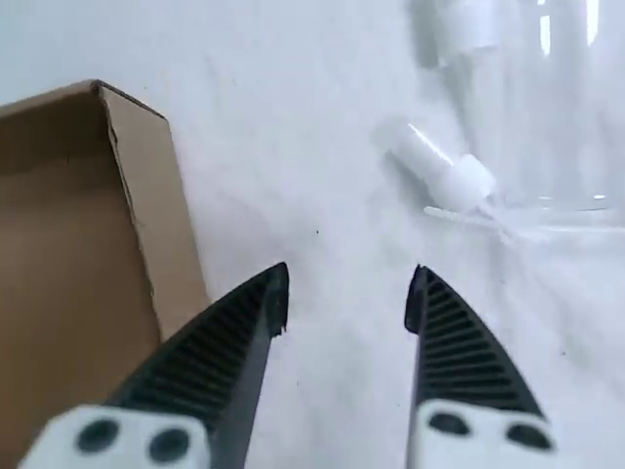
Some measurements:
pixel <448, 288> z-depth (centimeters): 12.3
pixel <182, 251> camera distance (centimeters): 18.6
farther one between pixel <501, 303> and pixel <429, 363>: pixel <501, 303>
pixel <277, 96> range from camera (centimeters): 20.2
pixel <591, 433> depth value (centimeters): 17.6
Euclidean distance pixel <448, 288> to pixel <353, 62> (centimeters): 12.2
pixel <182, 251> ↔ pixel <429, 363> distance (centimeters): 12.5
